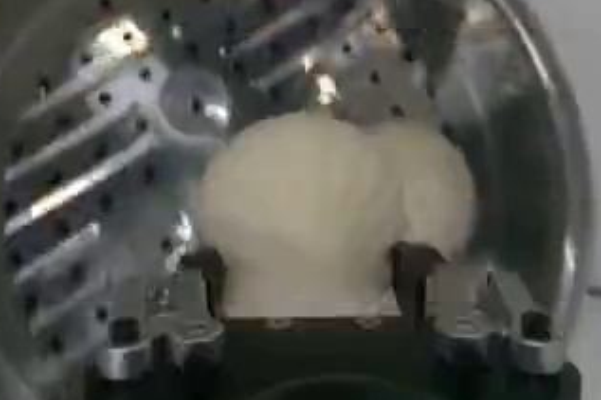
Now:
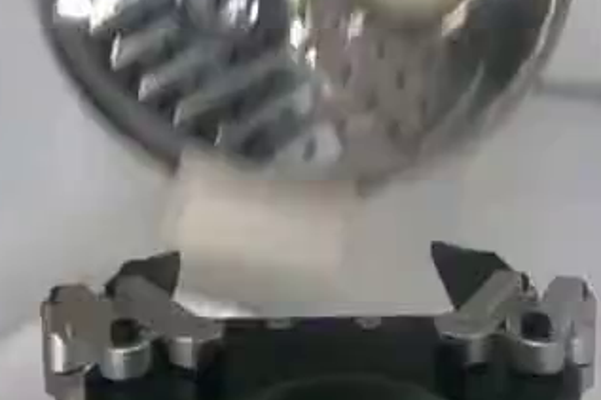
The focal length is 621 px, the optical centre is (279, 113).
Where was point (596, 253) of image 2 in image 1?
out of view
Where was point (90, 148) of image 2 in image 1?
hidden
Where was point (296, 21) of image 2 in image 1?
hidden
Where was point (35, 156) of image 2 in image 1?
out of view
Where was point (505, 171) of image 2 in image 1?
hidden
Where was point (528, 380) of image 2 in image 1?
on the gripper
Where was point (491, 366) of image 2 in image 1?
on the gripper
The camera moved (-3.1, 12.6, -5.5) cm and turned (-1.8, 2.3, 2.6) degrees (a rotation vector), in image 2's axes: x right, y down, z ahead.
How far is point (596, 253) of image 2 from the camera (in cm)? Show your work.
Same point in image 1: out of view, so can't triangulate
Estimated depth ≈ 53.3 cm
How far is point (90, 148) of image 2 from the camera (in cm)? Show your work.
Same point in image 1: hidden, so can't triangulate
Estimated depth ≈ 48.0 cm
